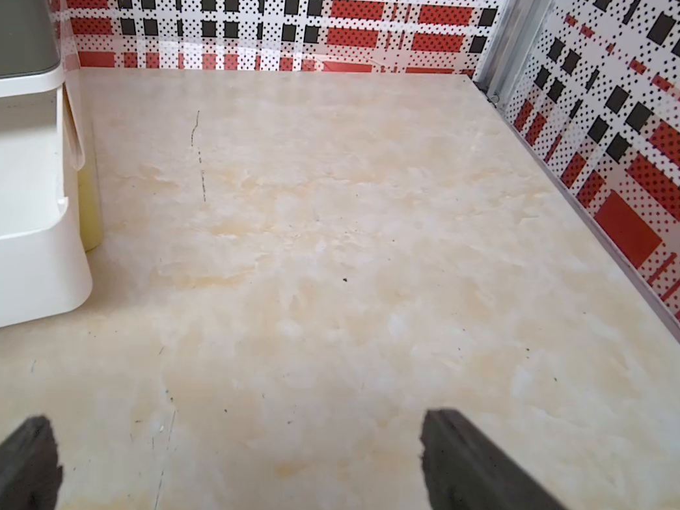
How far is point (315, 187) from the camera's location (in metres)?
0.424

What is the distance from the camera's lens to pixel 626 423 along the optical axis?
1.097 feet

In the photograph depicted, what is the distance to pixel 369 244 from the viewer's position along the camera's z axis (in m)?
0.389

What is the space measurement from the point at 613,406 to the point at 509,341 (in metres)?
0.064

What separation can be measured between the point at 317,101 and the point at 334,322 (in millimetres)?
293

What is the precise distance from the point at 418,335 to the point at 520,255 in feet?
0.428

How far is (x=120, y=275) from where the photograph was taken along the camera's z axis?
0.312 metres

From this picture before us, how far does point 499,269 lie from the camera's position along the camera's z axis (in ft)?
1.310

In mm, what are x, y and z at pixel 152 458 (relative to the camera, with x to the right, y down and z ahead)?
(-107, 108, 245)

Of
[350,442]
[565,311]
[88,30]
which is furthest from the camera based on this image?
[88,30]

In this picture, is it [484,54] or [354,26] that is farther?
[484,54]

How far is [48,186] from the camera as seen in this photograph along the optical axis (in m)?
0.247

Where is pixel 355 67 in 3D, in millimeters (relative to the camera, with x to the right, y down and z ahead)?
(19, -247, 613)

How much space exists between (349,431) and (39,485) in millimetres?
215

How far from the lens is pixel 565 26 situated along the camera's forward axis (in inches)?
22.14

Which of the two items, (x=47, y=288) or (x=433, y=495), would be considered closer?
(x=433, y=495)

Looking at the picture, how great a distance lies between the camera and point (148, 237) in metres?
0.340

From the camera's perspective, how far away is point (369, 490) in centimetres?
26.8

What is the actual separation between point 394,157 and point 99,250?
305mm

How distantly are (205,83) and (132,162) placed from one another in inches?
6.68

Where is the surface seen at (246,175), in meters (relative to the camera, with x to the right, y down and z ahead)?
(-0.091, -0.072, 0.414)

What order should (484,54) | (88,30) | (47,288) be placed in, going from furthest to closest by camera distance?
1. (484,54)
2. (88,30)
3. (47,288)

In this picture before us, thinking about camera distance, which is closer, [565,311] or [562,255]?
[565,311]
